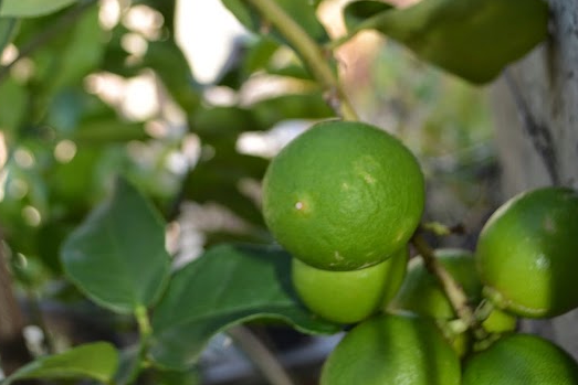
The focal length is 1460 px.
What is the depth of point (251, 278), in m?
0.473
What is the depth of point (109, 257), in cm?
50.1
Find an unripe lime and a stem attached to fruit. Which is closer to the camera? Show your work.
Unripe lime: pixel (343, 195), depth ~ 40.0 cm
Stem attached to fruit: pixel (262, 7), depth ~ 47.7 cm
Comparison: 40.0 < 47.7
Answer: unripe lime
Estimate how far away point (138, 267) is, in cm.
49.3
